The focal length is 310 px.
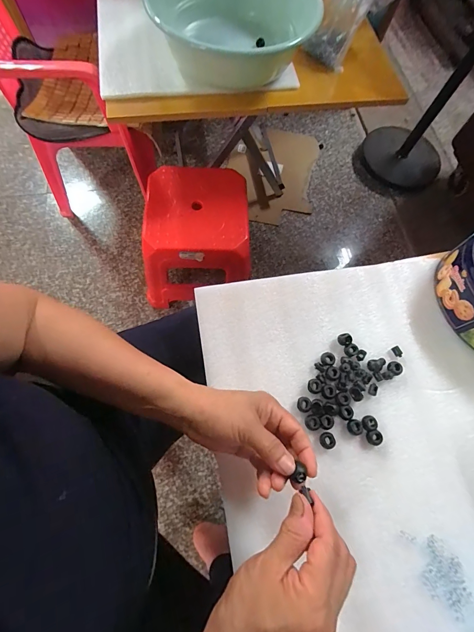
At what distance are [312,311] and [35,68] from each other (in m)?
0.716

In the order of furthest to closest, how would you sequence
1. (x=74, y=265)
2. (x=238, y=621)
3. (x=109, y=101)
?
(x=74, y=265), (x=109, y=101), (x=238, y=621)

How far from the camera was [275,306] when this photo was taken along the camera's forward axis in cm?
41.7

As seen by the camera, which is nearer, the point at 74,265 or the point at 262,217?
the point at 74,265

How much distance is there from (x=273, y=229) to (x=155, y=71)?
61.8 cm

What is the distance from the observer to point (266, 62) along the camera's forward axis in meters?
0.555

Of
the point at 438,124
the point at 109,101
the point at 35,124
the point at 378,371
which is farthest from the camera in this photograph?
the point at 438,124

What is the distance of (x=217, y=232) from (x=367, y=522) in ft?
1.904

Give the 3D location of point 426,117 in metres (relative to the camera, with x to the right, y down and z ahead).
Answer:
(0.650, -0.685, 1.033)

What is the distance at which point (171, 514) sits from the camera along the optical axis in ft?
2.586

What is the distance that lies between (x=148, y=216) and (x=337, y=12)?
1.873 feet

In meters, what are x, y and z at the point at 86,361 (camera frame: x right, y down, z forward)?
(-0.158, 0.046, 0.330)

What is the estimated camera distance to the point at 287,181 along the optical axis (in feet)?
3.874

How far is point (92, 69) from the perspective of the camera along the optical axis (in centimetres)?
59.7

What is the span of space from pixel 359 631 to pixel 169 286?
71.3 cm

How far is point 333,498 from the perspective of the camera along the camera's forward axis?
1.173ft

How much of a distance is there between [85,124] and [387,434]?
0.920 meters

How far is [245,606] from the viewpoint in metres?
0.236

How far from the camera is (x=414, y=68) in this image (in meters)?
1.494

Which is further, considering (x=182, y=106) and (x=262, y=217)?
(x=262, y=217)

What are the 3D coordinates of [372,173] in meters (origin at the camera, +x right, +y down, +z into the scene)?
(0.533, -0.569, 1.201)

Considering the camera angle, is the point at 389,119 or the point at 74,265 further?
the point at 389,119

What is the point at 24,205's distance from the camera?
1.062m
